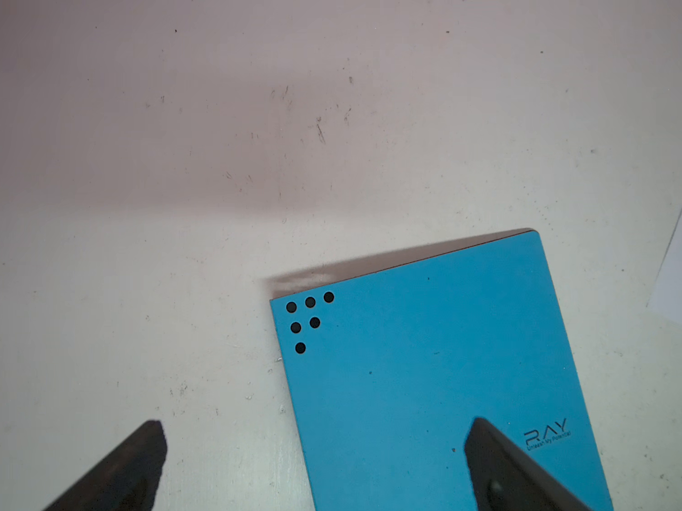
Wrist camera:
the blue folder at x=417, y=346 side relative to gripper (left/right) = right
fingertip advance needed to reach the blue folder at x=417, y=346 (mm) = 124
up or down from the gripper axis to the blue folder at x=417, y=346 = down
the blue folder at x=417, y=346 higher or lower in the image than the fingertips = higher
